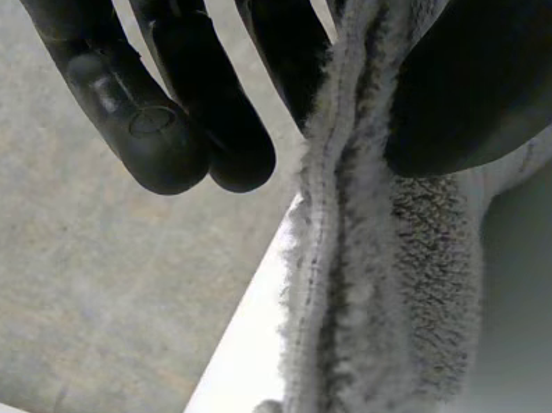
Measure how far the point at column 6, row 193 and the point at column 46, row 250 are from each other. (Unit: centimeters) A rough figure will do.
My estimate is 7 cm.
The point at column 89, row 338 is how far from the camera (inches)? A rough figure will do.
Close to 25 in.
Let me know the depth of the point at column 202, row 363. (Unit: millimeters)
I'd say 676 mm.
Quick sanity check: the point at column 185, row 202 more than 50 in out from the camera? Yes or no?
no
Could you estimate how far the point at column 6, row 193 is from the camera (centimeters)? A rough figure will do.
Looks like 61 cm.
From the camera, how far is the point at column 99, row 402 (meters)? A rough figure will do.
About 0.65 m from the camera.
